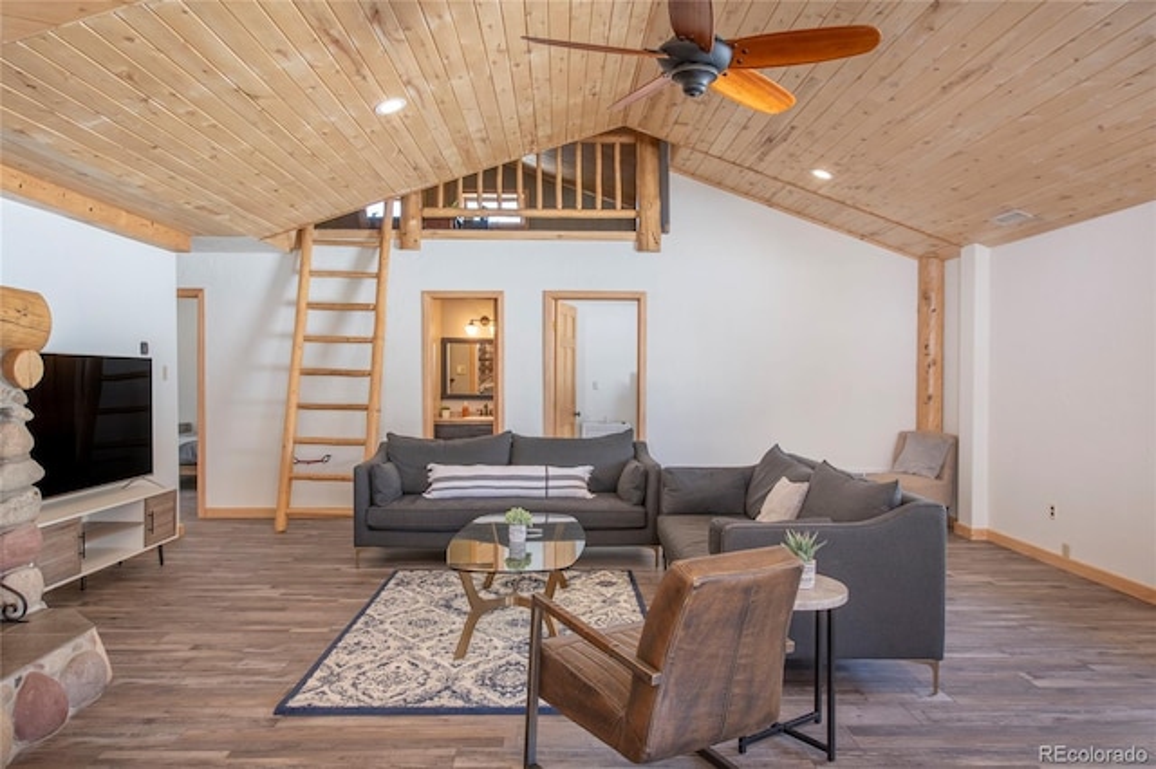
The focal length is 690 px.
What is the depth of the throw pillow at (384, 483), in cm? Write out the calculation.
Opposite edges: (386, 461), (386, 505)
Actual size: about 30.7 cm
Apparent size = 505 - 461 = 44 px
Distance from the camera = focal length * actual size / apparent size = 690 * 30.7 / 44 = 481.4 cm
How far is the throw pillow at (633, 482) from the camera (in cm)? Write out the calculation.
Opposite edges: (636, 459), (628, 504)
Actual size: about 32.0 cm
Apparent size = sqrt((636 - 628)^2 + (504 - 459)^2) = 46 px
Distance from the camera = focal length * actual size / apparent size = 690 * 32.0 / 46 = 480.0 cm
